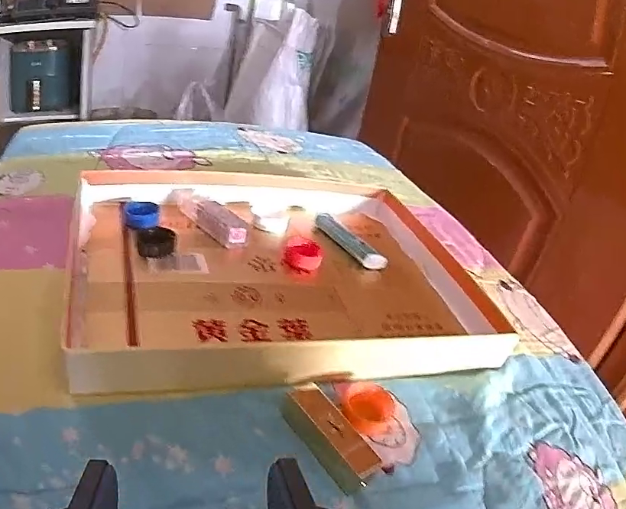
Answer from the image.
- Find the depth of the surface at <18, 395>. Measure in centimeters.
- 19.6 centimeters
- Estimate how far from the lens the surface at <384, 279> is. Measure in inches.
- 15.2 inches
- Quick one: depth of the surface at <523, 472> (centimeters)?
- 24.7 centimeters
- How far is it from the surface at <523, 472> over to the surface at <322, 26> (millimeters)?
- 1887 millimeters
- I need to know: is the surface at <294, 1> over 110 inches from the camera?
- No
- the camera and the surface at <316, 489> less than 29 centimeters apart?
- Yes
